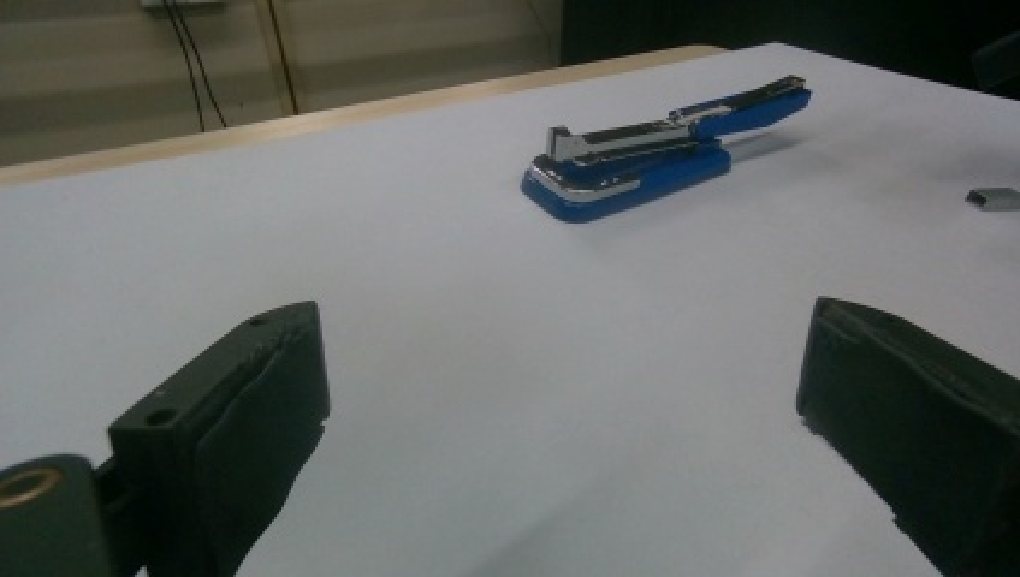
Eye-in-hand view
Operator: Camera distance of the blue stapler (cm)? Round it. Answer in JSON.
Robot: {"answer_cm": 29}
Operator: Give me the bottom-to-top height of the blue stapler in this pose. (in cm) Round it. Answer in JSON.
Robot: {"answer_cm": 4}
